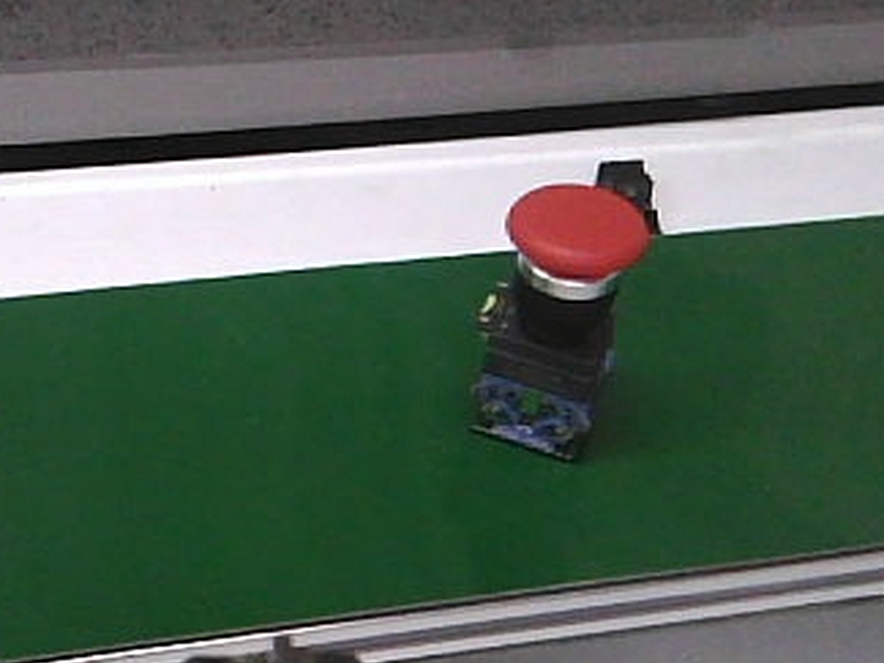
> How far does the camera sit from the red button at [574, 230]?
Approximately 35.2 cm.
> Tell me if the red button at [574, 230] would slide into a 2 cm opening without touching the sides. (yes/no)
No.
